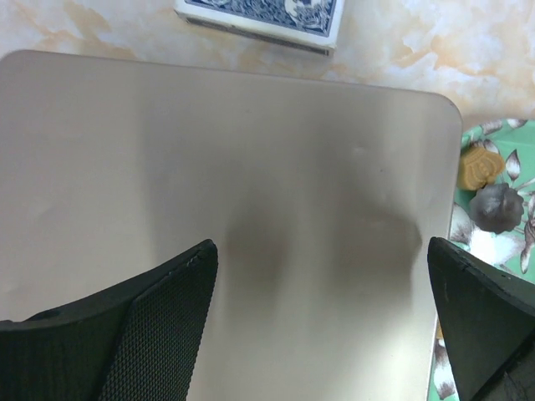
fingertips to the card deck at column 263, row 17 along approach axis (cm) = 12.0
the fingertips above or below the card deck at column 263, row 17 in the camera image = below
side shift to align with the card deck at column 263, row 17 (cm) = left by 3.2
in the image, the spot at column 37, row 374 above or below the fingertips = below
